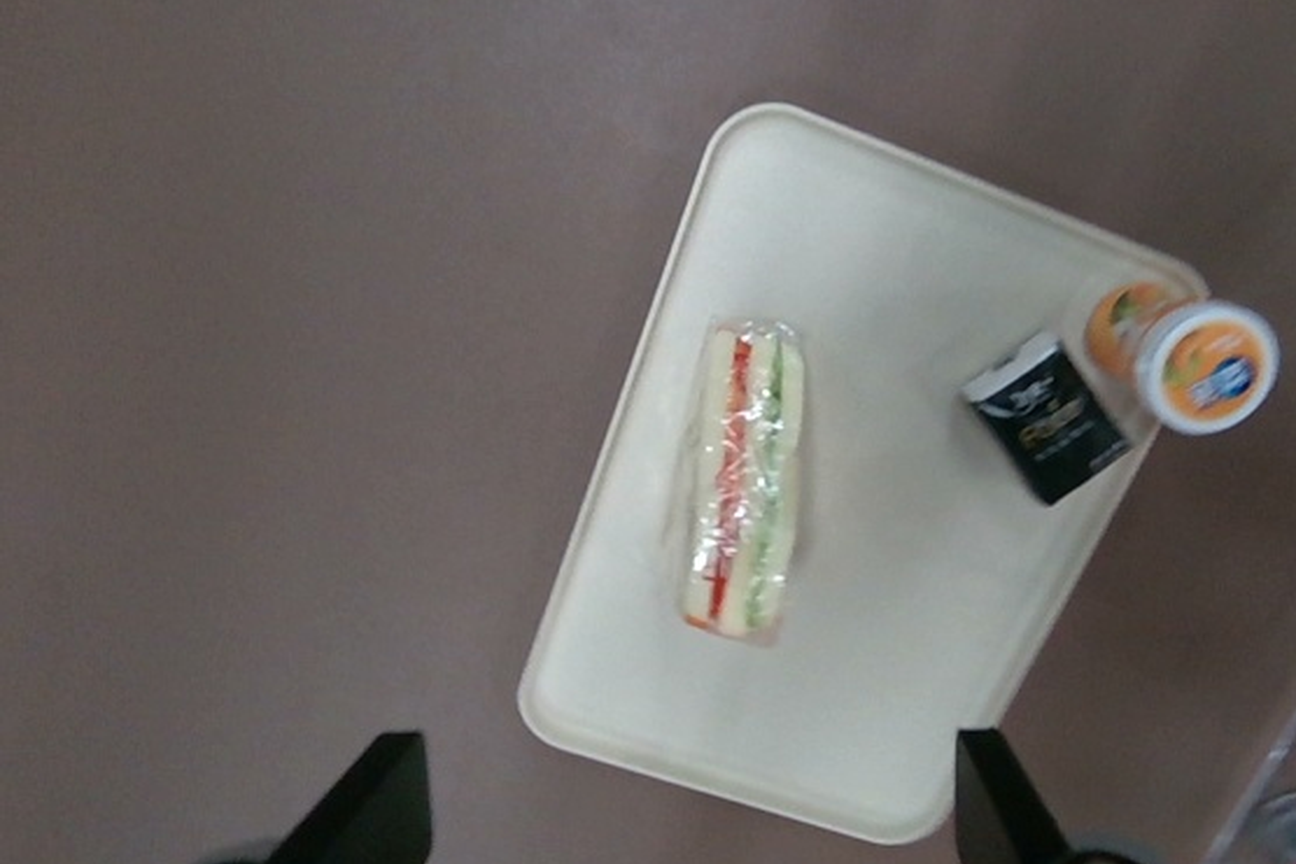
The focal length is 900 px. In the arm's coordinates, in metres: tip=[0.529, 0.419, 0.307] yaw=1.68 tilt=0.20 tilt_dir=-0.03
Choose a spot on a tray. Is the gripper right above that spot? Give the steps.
Tray: at (910, 271)
Where the gripper would land: (753, 338)
Error right in the image ≈ 0.078 m
Error up in the image ≈ 0.030 m
Image right, in the arm's axes = (cos(yaw), sin(yaw)) = (cos(1.68), sin(1.68)) = (-0.109, 0.994)
Image up, in the arm's axes = (-sin(yaw), cos(yaw)) = (-0.994, -0.109)
Move = error right · image right + error up · image up = 0.078 · (-0.109, 0.994) + 0.030 · (-0.994, -0.109) = (-0.038, 0.074) m
Goal = tip + move = (0.529, 0.419) + (-0.038, 0.074) = (0.491, 0.493) m
Length of the move = √((-0.038)² + 0.074²) = 0.083 m
Lined up (within 0.02 m)? 0.083 ≥ 0.02, so no
